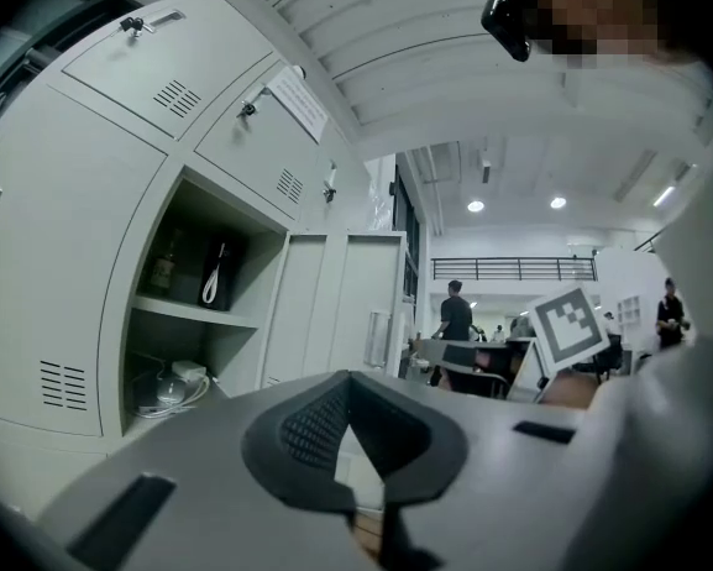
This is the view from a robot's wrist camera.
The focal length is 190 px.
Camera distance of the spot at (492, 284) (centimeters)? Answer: 525.9 cm.
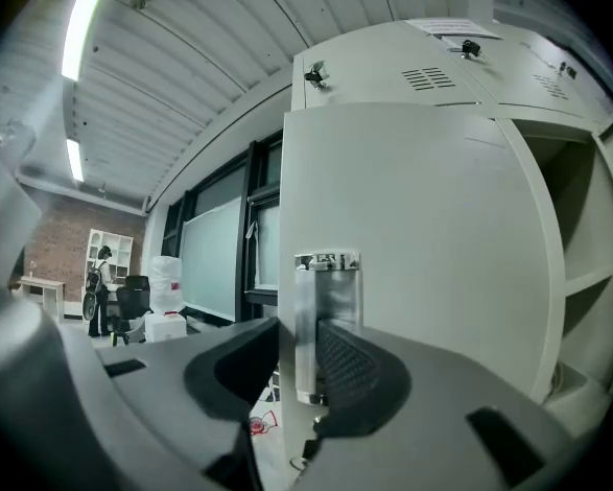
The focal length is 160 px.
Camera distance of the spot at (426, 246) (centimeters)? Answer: 11.7 cm.
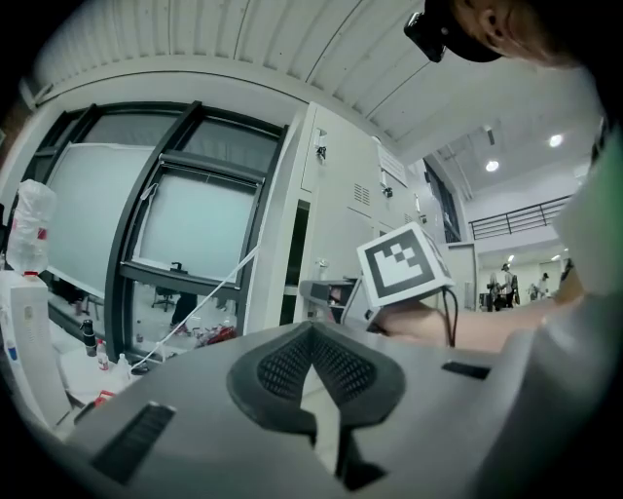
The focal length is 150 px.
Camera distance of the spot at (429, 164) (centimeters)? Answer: 327.8 cm.
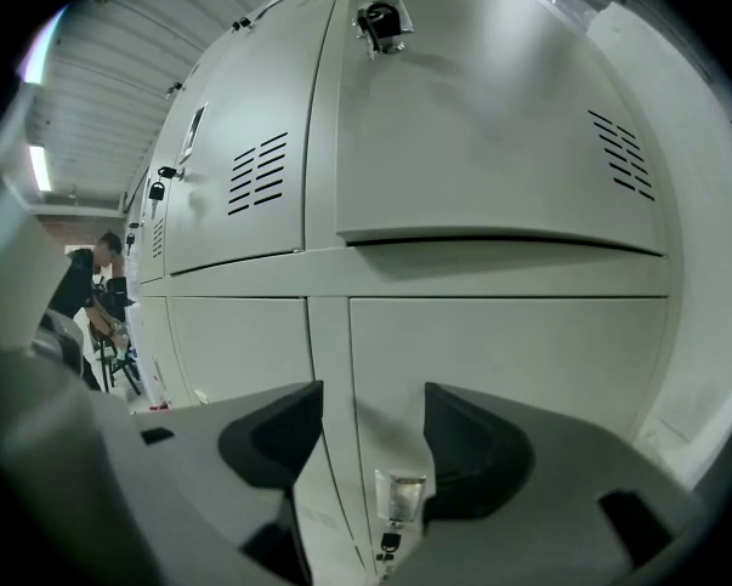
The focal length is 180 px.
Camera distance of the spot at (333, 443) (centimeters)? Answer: 12.6 cm.
